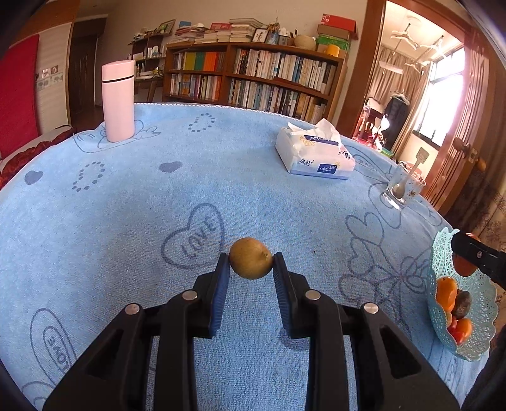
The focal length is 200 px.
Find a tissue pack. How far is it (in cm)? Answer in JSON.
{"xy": [306, 151], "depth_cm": 28.0}
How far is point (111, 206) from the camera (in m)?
0.181
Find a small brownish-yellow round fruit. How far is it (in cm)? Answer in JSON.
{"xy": [250, 257], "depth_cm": 10.9}
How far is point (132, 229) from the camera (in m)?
0.170
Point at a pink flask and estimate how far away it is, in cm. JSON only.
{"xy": [116, 73], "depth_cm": 20.9}
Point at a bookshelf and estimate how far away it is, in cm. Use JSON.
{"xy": [325, 97], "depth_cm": 96.2}
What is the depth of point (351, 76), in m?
0.958
